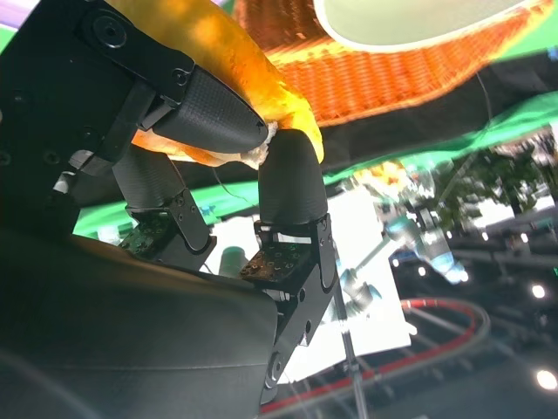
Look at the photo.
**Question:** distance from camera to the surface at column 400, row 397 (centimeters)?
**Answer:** 363.3 cm

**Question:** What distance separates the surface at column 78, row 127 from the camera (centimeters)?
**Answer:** 6.2 cm

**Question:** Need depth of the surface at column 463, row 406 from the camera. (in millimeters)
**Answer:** 3226 mm

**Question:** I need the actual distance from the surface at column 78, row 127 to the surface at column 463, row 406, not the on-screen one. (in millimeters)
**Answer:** 4102 mm

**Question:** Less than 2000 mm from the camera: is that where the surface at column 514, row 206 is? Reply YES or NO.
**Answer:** NO

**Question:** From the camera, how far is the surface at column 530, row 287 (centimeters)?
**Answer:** 476.2 cm

